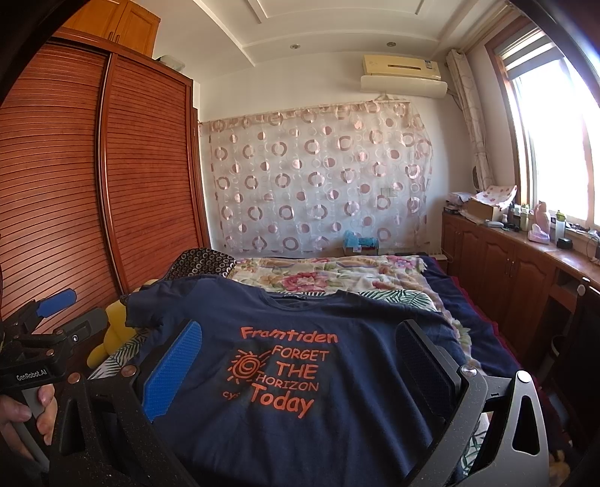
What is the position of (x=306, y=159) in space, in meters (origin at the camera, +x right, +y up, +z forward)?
(0.064, 0.906, 2.063)

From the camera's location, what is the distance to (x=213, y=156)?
217.2 cm

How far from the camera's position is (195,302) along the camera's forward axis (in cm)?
47.6

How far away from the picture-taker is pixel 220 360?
0.366 metres

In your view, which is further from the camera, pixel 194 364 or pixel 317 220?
pixel 317 220

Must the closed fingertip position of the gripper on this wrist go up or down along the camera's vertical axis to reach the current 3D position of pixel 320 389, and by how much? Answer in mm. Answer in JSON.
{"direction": "down", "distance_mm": 159}

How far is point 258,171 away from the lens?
2.164 metres

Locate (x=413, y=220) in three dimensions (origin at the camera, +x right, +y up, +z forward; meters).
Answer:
(1.106, 0.345, 2.047)

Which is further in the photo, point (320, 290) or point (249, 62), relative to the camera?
point (249, 62)

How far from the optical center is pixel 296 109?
75.56 inches

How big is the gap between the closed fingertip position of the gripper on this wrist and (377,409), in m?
0.223

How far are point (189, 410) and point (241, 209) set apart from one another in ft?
7.278

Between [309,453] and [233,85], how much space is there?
280.6 centimetres

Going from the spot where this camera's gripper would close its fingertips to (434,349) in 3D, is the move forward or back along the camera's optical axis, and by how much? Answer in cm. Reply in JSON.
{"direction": "back", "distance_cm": 5.2}

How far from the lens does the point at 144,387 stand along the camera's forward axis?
0.191 feet

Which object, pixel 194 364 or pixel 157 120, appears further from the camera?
pixel 157 120

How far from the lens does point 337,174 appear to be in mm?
2062

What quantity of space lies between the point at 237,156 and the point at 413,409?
7.863ft

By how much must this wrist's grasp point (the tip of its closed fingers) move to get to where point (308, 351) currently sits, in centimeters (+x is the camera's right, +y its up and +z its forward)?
(1.5, -13.2, 25.2)

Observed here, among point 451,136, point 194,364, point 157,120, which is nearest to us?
point 194,364

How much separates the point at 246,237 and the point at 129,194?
5.224ft

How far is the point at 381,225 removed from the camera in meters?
2.128

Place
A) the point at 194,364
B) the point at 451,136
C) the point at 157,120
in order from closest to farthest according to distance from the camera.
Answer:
the point at 194,364, the point at 157,120, the point at 451,136

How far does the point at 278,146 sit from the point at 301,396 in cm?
218.0

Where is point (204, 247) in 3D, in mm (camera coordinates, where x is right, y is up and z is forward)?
(-645, 57, 1491)

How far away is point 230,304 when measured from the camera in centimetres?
52.3

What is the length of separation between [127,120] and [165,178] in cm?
41.9
